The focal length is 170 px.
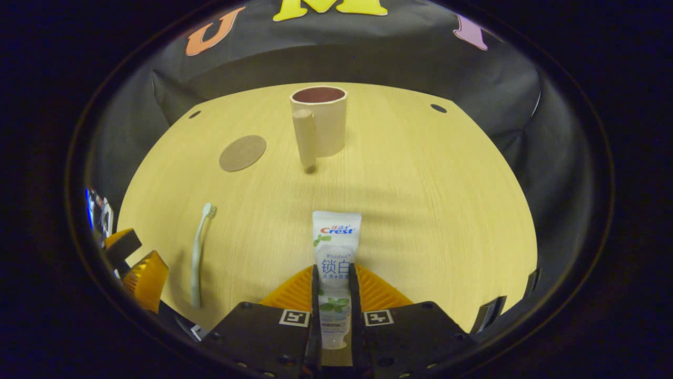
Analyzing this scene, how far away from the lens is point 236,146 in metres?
0.272

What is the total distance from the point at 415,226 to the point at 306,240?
0.134 m

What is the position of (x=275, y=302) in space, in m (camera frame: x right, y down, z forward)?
(-0.036, 0.072, 0.074)

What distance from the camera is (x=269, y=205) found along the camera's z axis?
20.6cm

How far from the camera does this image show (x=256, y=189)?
219 mm

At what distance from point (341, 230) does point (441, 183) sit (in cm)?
19.3

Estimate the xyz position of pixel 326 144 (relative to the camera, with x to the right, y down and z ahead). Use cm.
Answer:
(-1.6, -8.2, 23.6)

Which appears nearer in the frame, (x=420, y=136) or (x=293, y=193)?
(x=293, y=193)

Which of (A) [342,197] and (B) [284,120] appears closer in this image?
(A) [342,197]

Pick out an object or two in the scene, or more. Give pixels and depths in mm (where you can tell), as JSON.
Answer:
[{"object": "toothbrush", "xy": [199, 258]}, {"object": "wooden desk", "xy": [420, 210], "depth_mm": 205}]

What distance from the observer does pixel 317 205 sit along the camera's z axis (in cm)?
20.8

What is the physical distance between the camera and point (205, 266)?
0.152 meters

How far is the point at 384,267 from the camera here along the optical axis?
16.5cm

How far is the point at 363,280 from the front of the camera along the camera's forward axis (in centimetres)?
10.5

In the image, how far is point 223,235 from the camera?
0.179 metres

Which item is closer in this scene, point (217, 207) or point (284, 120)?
point (217, 207)

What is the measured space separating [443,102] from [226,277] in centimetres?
75.5

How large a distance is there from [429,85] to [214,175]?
70.0 cm
